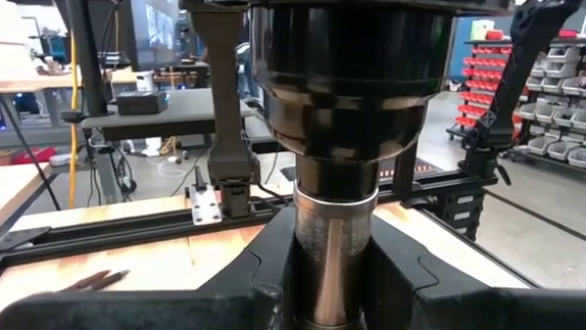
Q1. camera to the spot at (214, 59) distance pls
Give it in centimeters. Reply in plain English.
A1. Seen from the camera, the spot at (214, 59) lies at a depth of 45.4 cm.

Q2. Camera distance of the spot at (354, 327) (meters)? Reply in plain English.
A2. The range from the camera to the spot at (354, 327) is 0.082 m.

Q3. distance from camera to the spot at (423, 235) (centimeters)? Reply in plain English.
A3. The spot at (423, 235) has a depth from the camera of 51.9 cm.

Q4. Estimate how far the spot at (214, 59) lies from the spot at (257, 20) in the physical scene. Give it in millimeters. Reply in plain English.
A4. The distance from the spot at (257, 20) to the spot at (214, 59) is 418 mm.

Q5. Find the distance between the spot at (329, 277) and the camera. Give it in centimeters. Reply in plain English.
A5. The spot at (329, 277) lies at roughly 7.8 cm from the camera.

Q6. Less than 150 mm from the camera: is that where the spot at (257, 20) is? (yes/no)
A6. yes

